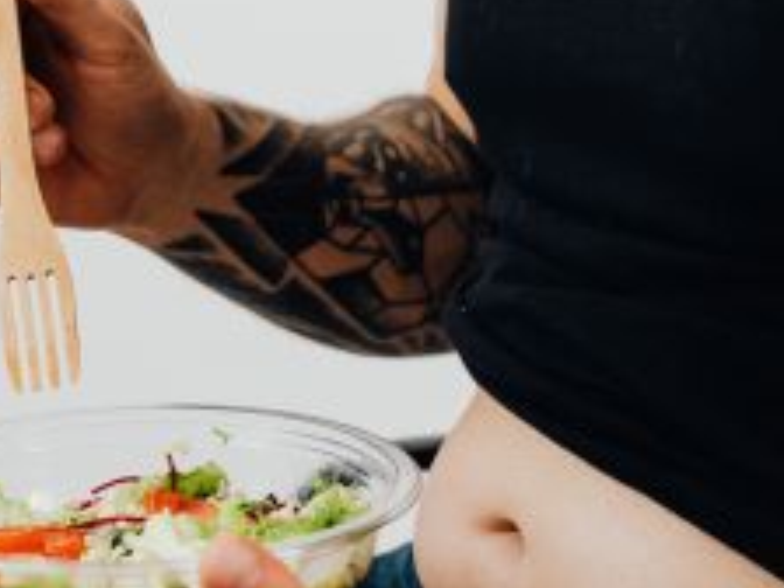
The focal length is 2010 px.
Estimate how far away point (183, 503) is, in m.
0.93
